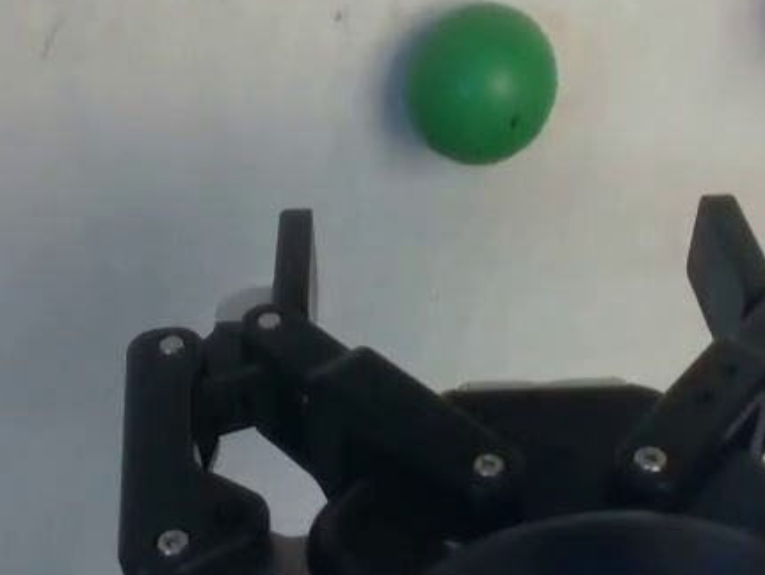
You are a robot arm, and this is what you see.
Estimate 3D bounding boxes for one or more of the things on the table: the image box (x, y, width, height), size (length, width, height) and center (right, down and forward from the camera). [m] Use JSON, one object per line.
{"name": "green ball", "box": [406, 2, 151, 162], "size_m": [0.041, 0.036, 0.040], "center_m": [0.026, -0.061, 0.314]}

